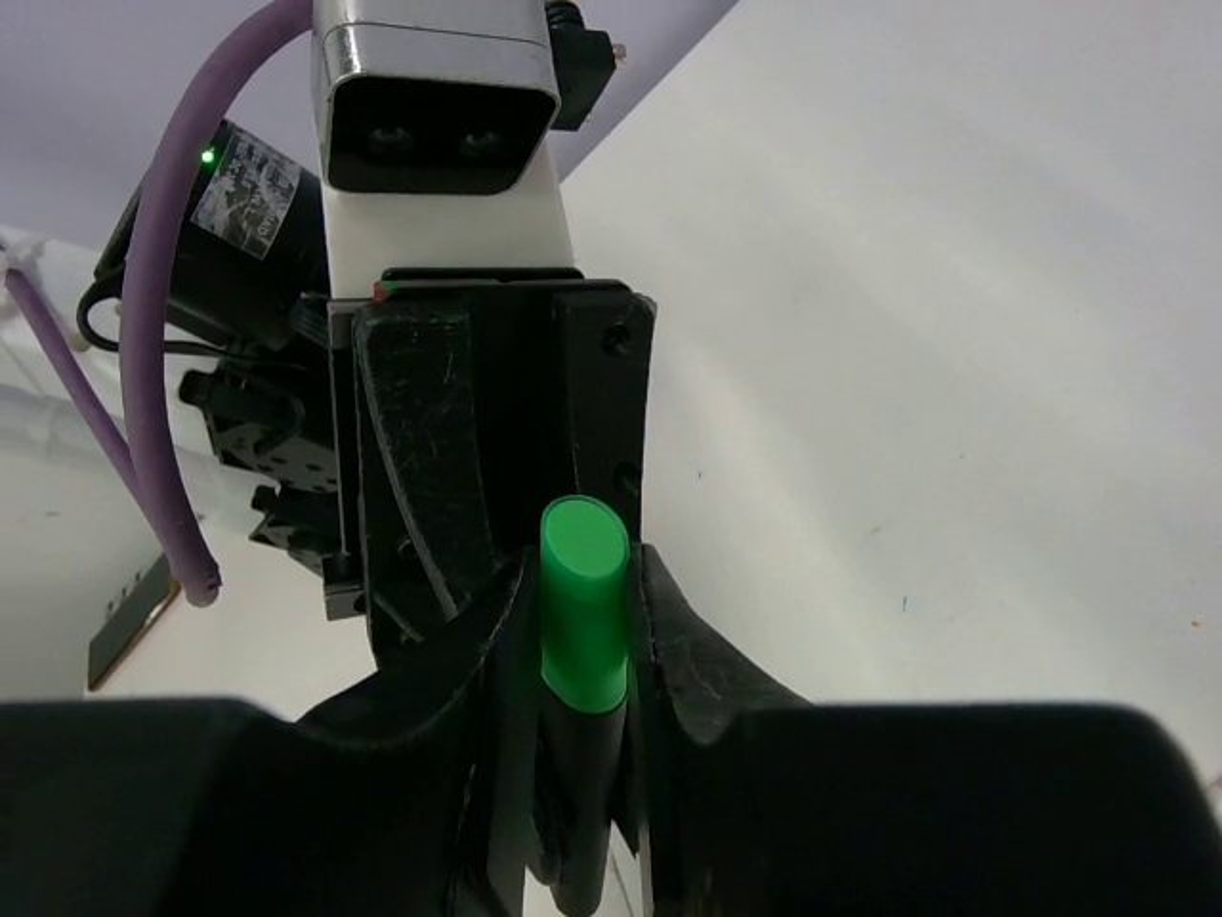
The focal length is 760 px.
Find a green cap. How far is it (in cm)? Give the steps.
Location: (583, 539)
Edges: (585, 497), (585, 711)
Span in the image = 711 - 497 = 214 px
Real span ≈ 4.0 cm
Distance = focal length · real span / span in the image = 760 · 4.0 / 214 = 14.2 cm
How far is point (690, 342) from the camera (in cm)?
46.7
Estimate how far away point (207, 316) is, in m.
0.233
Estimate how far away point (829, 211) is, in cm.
44.1
